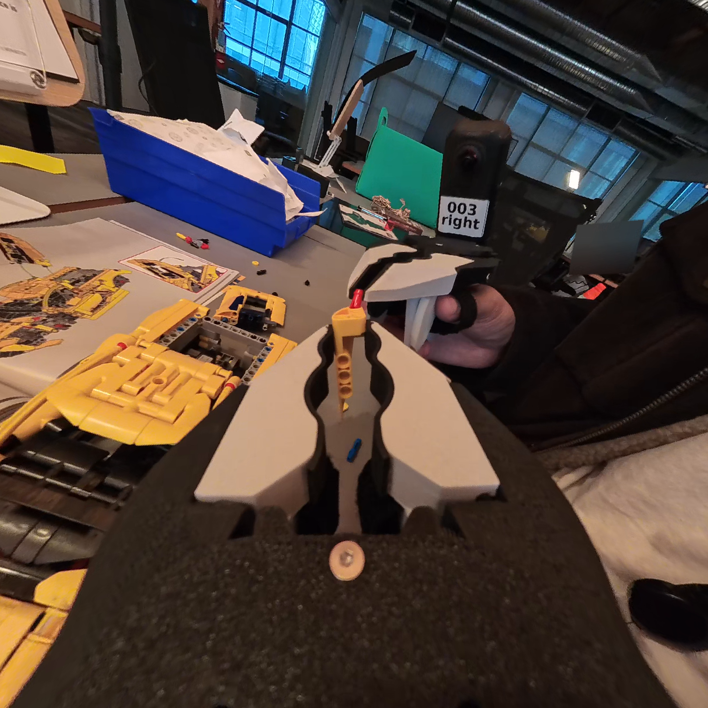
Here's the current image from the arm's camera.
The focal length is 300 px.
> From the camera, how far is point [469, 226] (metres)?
0.249
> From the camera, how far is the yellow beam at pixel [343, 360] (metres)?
0.143
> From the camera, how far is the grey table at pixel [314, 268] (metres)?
0.517
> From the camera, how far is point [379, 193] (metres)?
1.277
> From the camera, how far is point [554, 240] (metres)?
1.022
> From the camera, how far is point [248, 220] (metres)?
0.452
